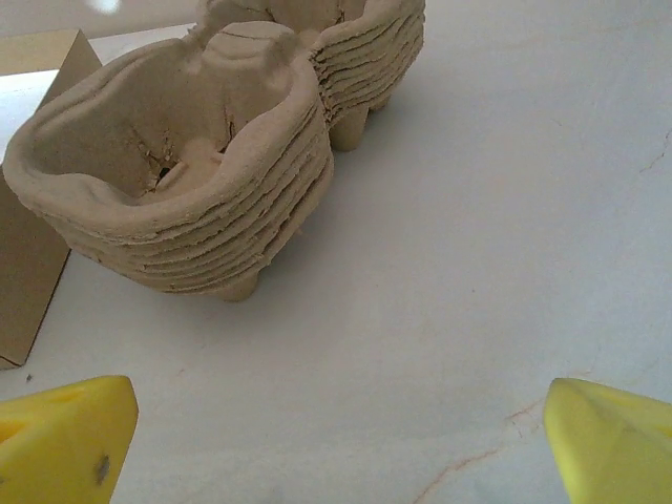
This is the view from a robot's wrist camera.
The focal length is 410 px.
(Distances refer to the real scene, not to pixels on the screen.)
From the spot at pixel 631,120 to the spot at pixel 236,204 it is 22.9 cm.
Between the spot at pixel 236,204 and the spot at pixel 622,359, the one more in the foreground is the spot at pixel 236,204.
The spot at pixel 403,174 is at a depth of 22.3 cm.
The range from the camera to the spot at pixel 424,91 is 26.9 cm.
Between the spot at pixel 631,120 and the spot at pixel 549,314, the one that comes first in depth is the spot at pixel 549,314.
The distance separating the spot at pixel 289,203 and the spot at pixel 424,91 is roughly 16.9 cm.
